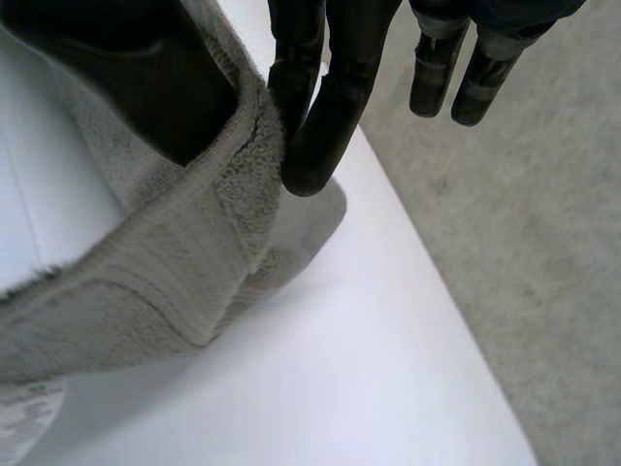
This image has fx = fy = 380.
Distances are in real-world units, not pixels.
range point <378, 397> to point <534, 122> = 431 mm
closest to lens, point <280, 304> or point <497, 259> = Point <280, 304>
extra camera distance point <409, 347> compared to point <378, 397> = 85 mm
3D distance between point <397, 303> and point <280, 304> = 200 mm
camera proximity point <397, 303> vs point <523, 239> = Point <397, 303>
point <409, 347> distance from point <523, 239> = 249 mm
